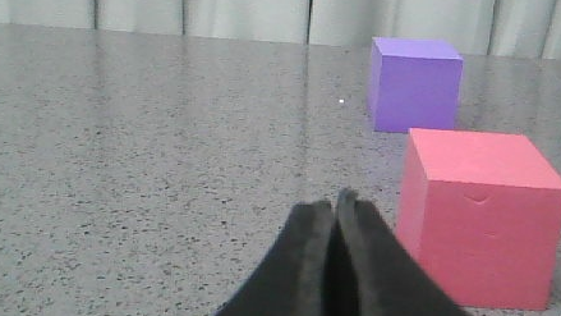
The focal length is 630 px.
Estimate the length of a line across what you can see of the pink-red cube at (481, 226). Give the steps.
Actual size ≈ 8.2 cm
Edges: (472, 305), (492, 133)
Size in the image = √((492 - 472)² + (305 - 133)²) = 173 px
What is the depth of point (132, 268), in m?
0.29
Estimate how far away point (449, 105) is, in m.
0.47
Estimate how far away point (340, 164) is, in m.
0.41
